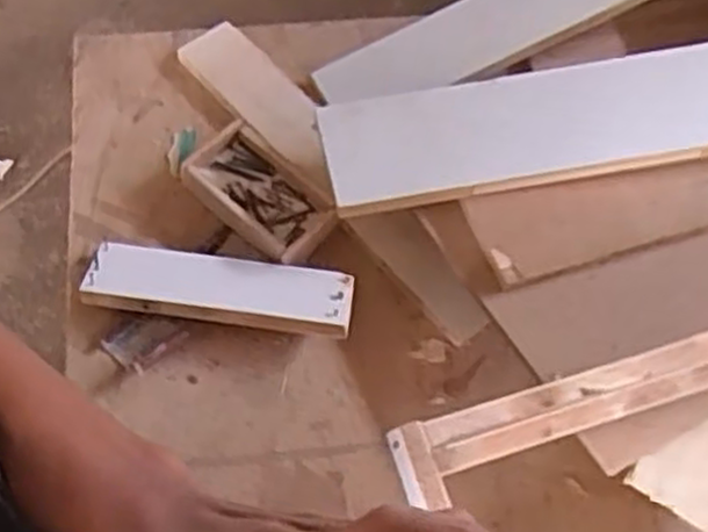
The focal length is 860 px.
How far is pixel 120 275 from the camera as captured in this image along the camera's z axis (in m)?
0.747

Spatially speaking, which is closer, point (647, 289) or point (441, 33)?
point (647, 289)

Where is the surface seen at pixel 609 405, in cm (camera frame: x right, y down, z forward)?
(17.5, 9.5, 63.0)

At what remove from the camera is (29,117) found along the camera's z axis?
158.1 cm

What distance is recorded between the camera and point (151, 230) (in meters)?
0.810

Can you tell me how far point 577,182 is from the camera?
78.0 centimetres

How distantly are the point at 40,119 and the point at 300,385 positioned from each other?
106.8cm

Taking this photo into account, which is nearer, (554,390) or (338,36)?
(554,390)

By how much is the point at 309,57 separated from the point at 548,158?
0.287 metres

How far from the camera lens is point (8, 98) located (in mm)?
1588

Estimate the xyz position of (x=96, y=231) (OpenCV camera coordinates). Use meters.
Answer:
(-0.245, -0.032, 0.796)

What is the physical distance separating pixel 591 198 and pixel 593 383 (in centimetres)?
20.8

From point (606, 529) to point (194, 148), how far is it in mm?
500

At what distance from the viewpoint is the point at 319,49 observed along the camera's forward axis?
35.96 inches

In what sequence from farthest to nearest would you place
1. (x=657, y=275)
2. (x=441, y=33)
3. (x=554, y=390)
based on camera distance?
(x=441, y=33)
(x=657, y=275)
(x=554, y=390)

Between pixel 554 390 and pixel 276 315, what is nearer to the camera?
pixel 554 390

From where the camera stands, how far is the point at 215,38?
89.2 cm

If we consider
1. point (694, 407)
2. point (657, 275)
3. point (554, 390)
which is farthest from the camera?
point (657, 275)

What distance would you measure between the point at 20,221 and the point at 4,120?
8.39 inches

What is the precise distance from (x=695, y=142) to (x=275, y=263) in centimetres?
38.7

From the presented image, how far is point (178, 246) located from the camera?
80.6 cm

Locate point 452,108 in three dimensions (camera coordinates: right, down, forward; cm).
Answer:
(8.9, -14.6, 79.7)

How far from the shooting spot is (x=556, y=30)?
0.892m
